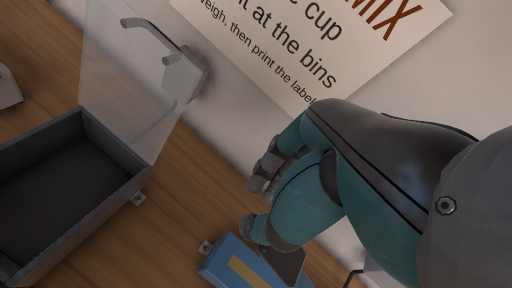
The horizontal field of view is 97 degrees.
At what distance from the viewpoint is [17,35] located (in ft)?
1.487

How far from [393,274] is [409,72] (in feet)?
0.902

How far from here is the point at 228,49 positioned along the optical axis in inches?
14.20

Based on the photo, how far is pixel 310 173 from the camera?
3.51 inches

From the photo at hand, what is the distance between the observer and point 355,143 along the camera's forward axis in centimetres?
7.7

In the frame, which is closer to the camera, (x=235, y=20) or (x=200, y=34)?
(x=235, y=20)

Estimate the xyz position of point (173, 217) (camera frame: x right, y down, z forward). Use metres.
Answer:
(-0.158, 0.141, 0.439)

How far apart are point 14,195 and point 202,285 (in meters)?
0.325

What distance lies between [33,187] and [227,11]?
39.8 cm

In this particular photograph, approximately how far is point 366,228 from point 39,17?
0.718 m

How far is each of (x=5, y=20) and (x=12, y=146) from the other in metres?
0.340

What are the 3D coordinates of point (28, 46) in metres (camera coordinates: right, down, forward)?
(-0.451, -0.193, 0.454)

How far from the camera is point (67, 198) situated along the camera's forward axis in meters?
0.369

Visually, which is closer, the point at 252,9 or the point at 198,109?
the point at 252,9

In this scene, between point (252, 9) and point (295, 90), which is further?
point (295, 90)

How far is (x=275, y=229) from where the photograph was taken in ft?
0.355

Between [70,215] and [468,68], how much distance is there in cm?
56.1

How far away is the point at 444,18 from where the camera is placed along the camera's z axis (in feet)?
0.723

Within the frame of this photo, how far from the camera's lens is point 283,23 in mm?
296

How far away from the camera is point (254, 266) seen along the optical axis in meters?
0.420

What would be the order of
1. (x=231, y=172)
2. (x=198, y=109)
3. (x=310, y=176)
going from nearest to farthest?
(x=310, y=176)
(x=198, y=109)
(x=231, y=172)

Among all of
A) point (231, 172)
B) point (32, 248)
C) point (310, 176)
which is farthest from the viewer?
point (231, 172)

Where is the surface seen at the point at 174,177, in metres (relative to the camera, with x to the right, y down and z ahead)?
(-0.169, 0.069, 0.474)
